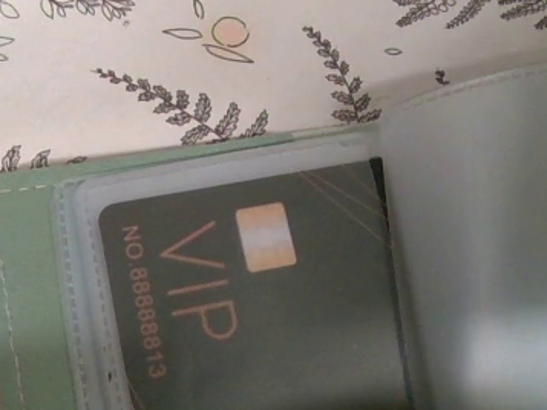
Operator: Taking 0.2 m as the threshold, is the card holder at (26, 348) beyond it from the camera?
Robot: no
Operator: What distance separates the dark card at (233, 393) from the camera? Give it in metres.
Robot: That's 0.092 m.
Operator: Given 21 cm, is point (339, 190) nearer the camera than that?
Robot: yes
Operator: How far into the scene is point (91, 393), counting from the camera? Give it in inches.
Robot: Its depth is about 3.5 in.
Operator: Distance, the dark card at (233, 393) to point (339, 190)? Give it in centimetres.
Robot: About 3.9 cm apart.
